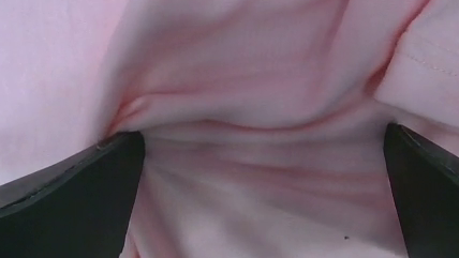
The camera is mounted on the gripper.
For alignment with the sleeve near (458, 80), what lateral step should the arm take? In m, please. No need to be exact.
right: 0.07 m
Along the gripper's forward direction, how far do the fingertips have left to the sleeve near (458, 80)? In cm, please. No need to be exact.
1 cm
